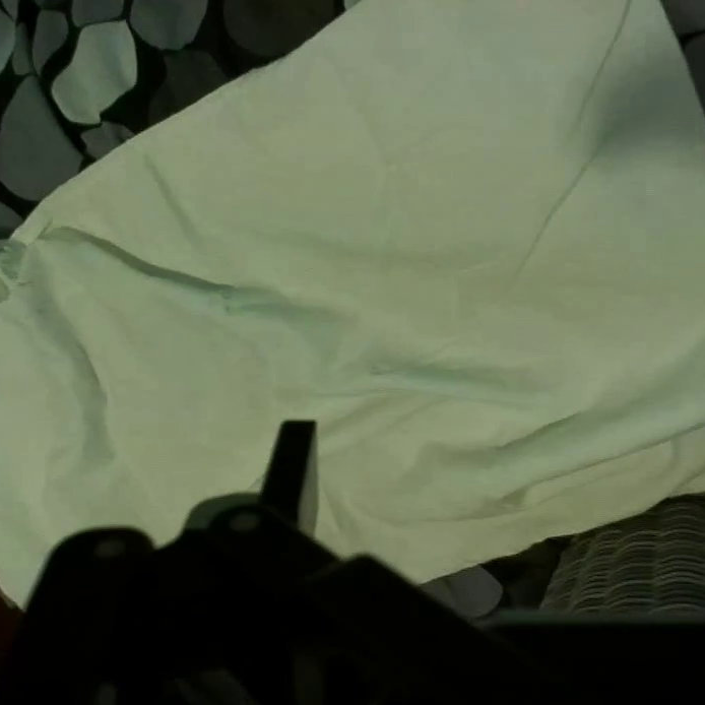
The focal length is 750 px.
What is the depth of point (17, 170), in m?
0.572
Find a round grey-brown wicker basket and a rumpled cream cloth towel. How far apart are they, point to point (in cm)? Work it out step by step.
Round grey-brown wicker basket: pixel (653, 558), depth: about 44.1 cm
Rumpled cream cloth towel: pixel (431, 223), depth: about 43.5 cm
Difference in the image plane: about 23.7 cm
Depth difference = 44.1 - 43.5 = 0.6 cm
Total distance = sqrt(difference in the image plane^2 + depth difference^2) = sqrt(23.7^2 + 0.6^2) = 23.7 cm
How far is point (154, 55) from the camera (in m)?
0.498
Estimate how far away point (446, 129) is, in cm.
40.7
